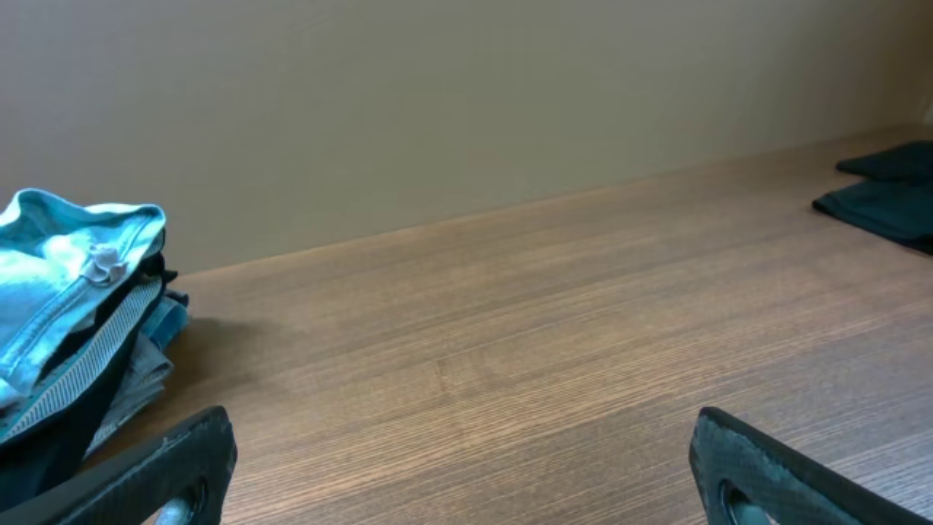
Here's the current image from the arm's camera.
Seen from the wrist camera, the garment seen at <73, 247> is offset from the fingertips by 10.4 inches to the left.
From the viewpoint of this photo, the garment seen at <73, 247> is 12.4 inches away.
